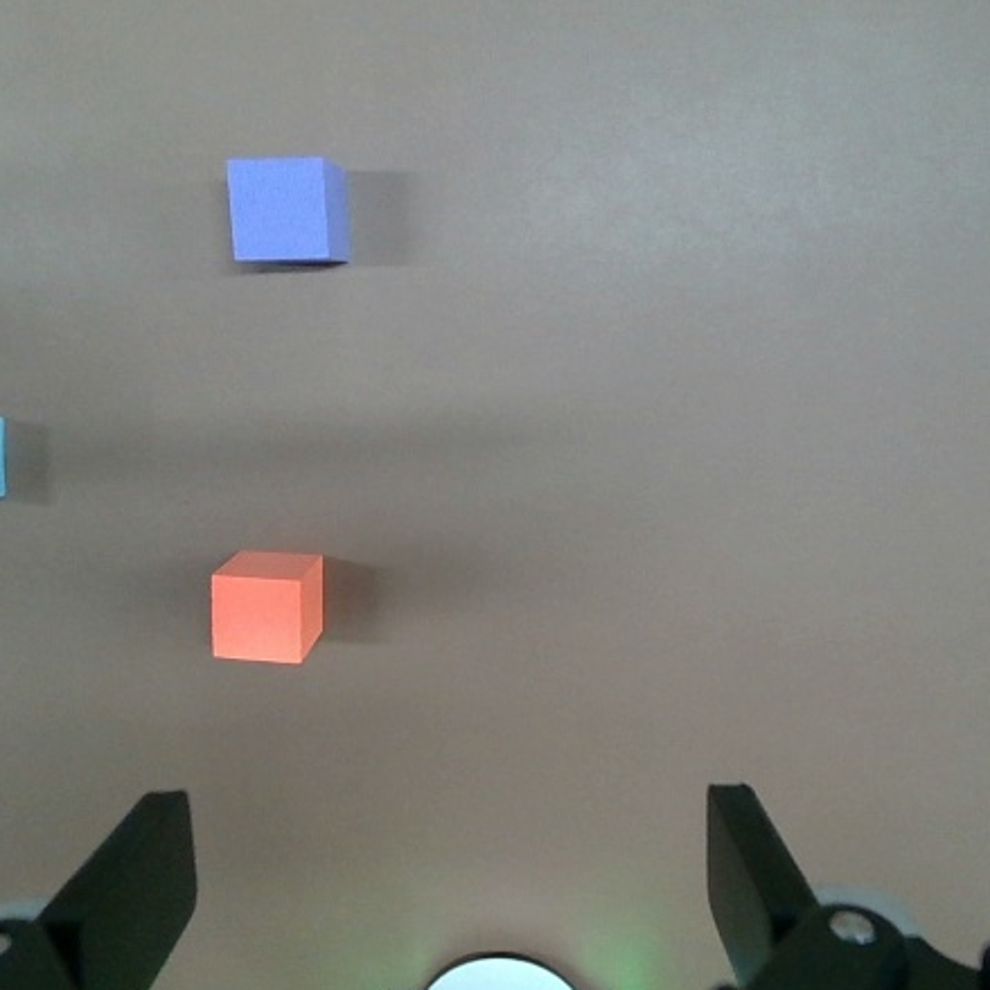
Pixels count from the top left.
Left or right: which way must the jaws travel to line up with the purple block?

left

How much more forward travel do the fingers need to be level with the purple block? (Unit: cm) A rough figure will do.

39

